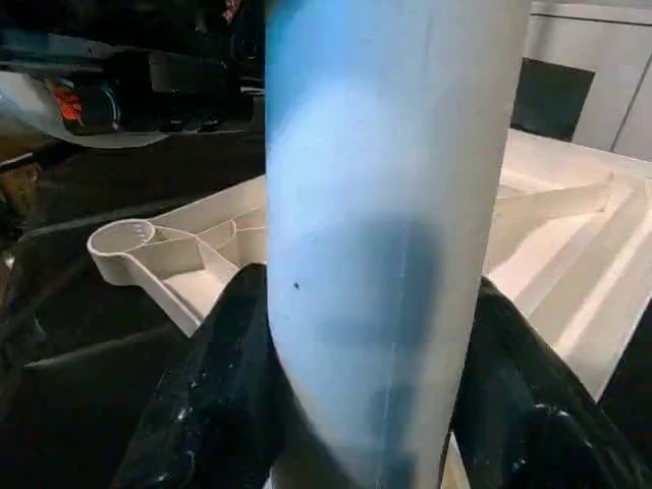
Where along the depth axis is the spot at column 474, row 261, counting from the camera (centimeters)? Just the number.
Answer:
6.7
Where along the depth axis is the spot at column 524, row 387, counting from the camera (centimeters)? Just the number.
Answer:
6.5
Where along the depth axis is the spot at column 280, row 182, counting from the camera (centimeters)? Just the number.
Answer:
6.5
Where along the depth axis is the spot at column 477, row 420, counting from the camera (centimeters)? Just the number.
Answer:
7.7
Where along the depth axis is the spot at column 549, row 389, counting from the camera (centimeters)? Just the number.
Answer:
6.3
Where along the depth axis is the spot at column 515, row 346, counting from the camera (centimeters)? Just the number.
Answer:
7.1
